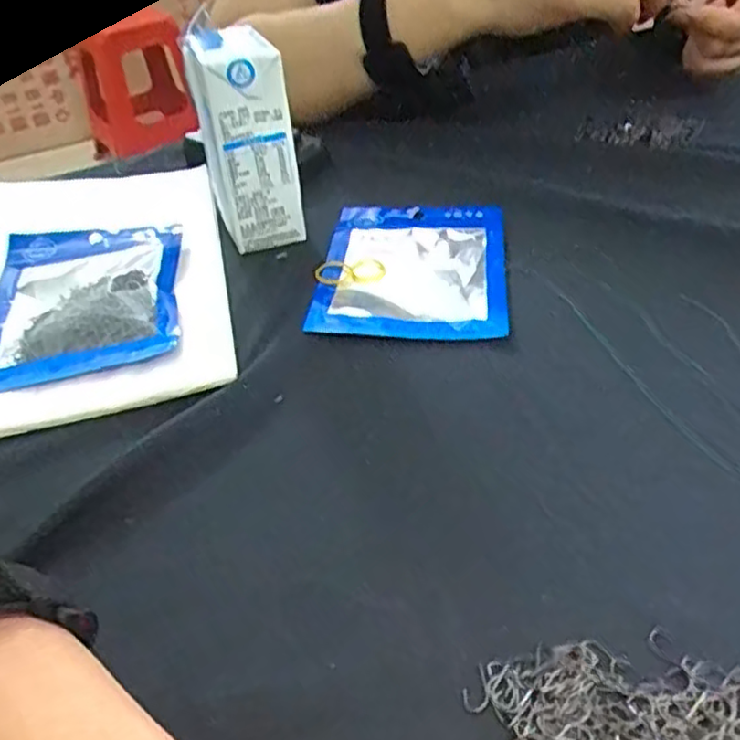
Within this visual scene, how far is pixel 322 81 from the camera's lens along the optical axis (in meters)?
0.50

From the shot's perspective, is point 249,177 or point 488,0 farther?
point 488,0

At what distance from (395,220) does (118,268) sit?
16.4cm

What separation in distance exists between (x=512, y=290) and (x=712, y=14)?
0.916ft

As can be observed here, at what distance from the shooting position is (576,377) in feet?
1.03

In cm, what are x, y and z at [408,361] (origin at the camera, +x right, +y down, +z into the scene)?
(1.8, -0.4, 32.8)

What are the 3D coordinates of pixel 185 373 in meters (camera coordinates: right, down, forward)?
(-0.087, 0.002, 0.329)

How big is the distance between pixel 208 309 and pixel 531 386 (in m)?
0.20

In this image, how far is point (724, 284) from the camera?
0.35 metres

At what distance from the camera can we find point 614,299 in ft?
1.15

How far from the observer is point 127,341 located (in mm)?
333

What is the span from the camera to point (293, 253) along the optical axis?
0.40 metres

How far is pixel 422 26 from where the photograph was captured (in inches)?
18.55

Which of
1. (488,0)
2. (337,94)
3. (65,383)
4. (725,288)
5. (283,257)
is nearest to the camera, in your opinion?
(65,383)

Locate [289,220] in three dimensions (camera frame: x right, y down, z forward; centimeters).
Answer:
(-4.7, -8.7, 40.3)

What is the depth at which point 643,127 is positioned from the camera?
491 millimetres

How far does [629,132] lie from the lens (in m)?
0.49

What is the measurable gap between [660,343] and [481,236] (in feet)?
0.40

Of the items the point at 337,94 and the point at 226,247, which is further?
the point at 337,94

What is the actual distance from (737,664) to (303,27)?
43.3 cm

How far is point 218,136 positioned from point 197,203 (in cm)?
19.9

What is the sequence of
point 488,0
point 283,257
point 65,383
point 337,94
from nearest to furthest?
point 65,383 → point 283,257 → point 488,0 → point 337,94

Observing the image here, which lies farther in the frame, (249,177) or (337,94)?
(337,94)
